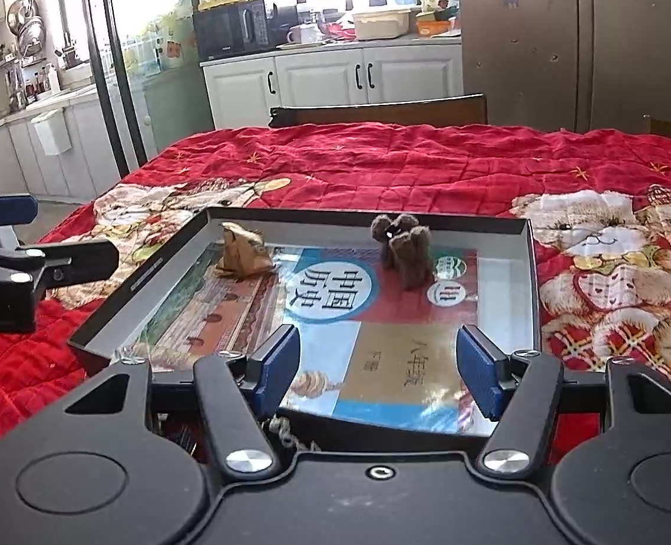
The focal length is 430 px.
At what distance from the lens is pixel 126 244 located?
494 millimetres

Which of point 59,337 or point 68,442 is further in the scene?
point 59,337

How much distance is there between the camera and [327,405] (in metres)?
0.26

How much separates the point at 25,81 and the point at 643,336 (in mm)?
4260

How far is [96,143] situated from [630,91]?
2.79 meters

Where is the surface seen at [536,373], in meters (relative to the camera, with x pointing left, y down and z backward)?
(-0.041, 0.022, -0.082)

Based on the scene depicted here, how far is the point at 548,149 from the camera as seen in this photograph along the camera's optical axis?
21.21 inches

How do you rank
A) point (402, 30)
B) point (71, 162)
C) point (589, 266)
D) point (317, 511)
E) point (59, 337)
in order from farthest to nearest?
point (71, 162) → point (402, 30) → point (59, 337) → point (589, 266) → point (317, 511)

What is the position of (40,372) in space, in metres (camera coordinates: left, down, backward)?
(0.263, 0.095, -0.319)

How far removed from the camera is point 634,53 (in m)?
1.03

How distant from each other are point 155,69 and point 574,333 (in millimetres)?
2284

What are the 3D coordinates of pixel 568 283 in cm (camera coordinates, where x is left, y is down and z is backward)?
(-18.6, 1.2, -31.8)

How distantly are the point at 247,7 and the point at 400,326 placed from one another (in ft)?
6.62

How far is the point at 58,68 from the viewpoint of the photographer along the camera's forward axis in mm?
2944

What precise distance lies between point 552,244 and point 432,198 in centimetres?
14.9

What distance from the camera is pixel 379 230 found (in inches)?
13.83

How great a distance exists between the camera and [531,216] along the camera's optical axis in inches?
16.22

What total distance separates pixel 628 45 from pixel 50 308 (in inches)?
61.99

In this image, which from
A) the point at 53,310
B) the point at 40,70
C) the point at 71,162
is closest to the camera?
the point at 53,310

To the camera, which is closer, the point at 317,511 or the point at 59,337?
the point at 317,511

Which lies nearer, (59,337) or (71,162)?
(59,337)

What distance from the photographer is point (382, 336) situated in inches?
12.02

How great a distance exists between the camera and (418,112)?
0.83 m
